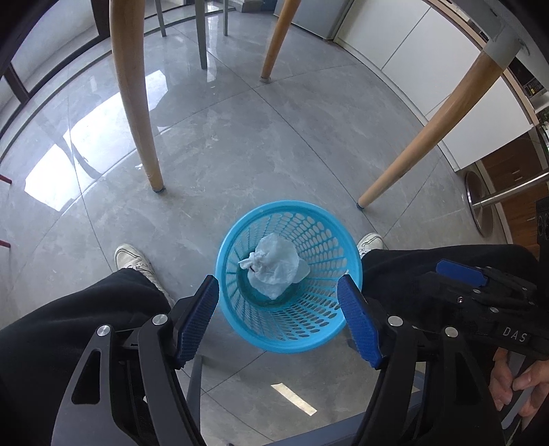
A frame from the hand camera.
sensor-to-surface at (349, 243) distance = 11.6 in
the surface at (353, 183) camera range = 26.4 in
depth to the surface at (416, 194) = 29.1 in
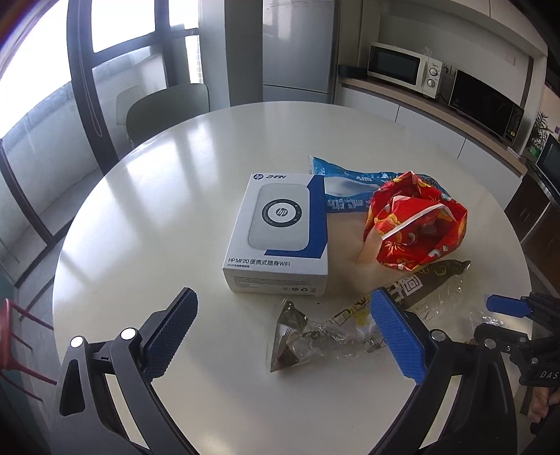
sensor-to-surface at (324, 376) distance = 4.8 in
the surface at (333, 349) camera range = 5.3 in
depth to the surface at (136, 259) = 7.2 in
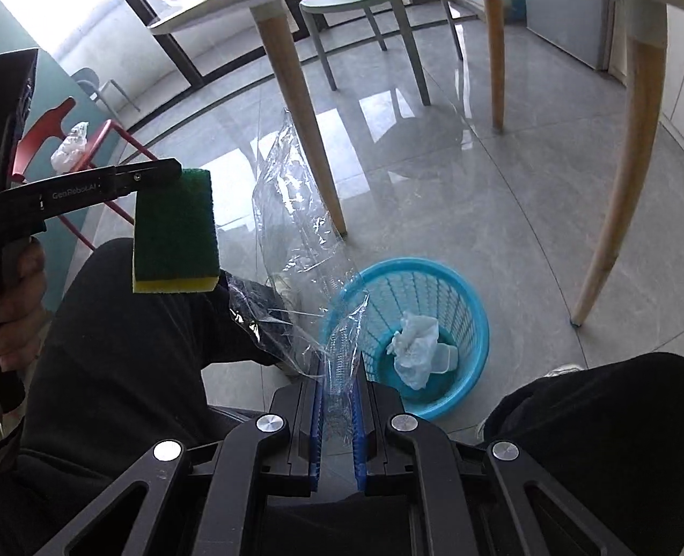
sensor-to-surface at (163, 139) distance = 69.4 in
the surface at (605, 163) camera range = 30.5 in
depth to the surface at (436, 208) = 35.6 in
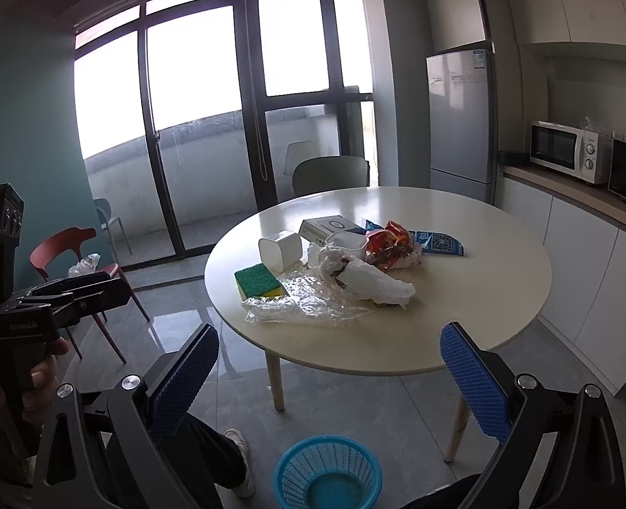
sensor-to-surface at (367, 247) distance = 18.0 in
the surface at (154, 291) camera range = 76.7 in
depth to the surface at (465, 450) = 26.9 in
